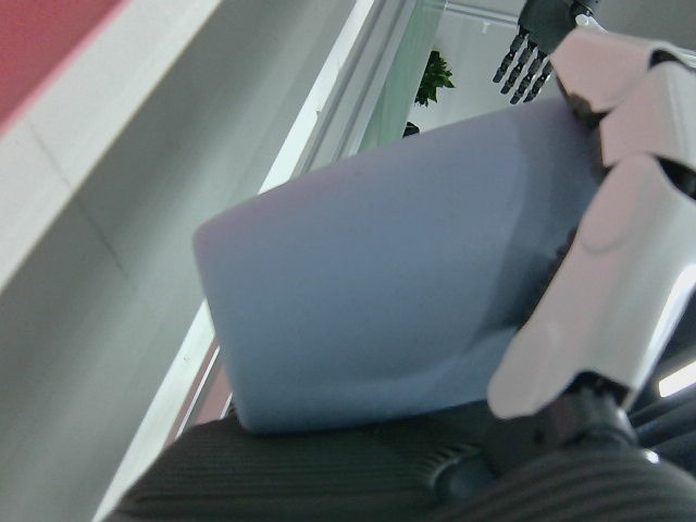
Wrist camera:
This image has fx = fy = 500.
[request] So how far is the surface at (483, 439) from the point at (380, 283) (m)? A rough figure will do.
[reply] roughly 0.04 metres
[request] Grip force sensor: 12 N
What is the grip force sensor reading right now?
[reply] 12 N
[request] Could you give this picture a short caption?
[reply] Robot hand gripping a smooth bluish-grey object
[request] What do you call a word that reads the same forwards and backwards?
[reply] A palindrome
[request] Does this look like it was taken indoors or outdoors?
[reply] Indoors
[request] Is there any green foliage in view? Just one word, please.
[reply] Yes
[request] what is distance of the surface at (483, 439) to the camera
(in m) A rough figure will do.
[reply] roughly 0.11 metres
